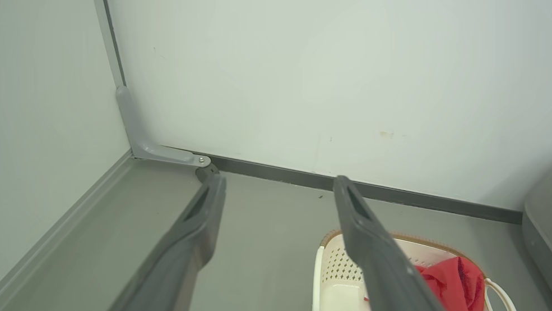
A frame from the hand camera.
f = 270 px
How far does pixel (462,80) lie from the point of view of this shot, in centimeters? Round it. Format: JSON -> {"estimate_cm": 56}
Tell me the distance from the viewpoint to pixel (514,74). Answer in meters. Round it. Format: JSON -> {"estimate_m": 0.53}
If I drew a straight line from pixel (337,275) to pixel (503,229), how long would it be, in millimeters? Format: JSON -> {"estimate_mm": 528}
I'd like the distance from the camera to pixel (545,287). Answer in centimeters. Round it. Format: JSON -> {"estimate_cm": 58}
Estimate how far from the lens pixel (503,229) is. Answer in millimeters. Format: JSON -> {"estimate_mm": 712}
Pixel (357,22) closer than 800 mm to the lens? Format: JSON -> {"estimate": true}
